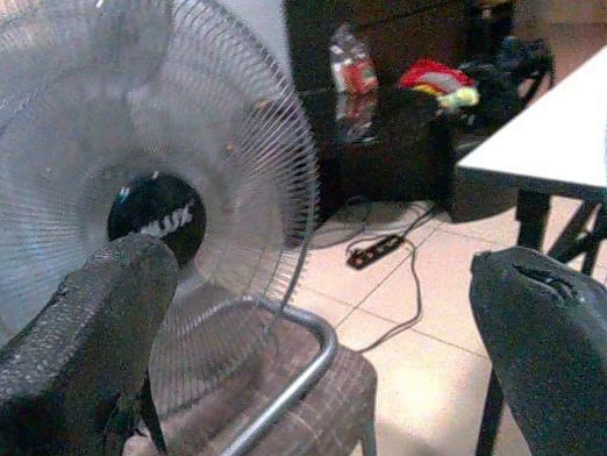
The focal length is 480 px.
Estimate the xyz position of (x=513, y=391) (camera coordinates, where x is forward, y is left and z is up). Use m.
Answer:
(0.086, -0.038, -0.029)

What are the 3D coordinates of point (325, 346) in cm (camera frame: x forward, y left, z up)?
(62.5, -2.8, -15.6)

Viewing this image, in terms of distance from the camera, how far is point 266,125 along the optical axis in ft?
1.418

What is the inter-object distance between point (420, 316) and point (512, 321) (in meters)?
1.096

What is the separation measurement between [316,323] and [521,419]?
0.583 m

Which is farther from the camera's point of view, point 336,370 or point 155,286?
point 336,370

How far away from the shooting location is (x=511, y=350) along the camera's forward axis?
8.7 cm

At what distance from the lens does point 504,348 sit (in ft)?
0.294

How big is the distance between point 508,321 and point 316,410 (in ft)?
1.721

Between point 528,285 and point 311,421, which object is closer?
point 528,285

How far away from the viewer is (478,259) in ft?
0.330

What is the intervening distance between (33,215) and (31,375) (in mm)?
304

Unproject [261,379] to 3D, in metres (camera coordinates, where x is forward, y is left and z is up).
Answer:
(0.583, 0.053, -0.188)

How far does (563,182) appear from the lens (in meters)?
0.446

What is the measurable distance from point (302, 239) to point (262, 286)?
0.068m

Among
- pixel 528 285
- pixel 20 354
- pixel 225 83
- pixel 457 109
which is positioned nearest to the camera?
pixel 20 354

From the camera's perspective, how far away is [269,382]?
0.580 metres

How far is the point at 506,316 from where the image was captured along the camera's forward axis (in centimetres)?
8.8

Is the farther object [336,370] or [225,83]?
[336,370]

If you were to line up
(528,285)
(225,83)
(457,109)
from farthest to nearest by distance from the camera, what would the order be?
(457,109) > (225,83) > (528,285)

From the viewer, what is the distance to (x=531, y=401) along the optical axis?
0.080 metres

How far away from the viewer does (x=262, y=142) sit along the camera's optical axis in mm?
436

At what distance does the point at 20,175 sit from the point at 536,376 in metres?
0.335
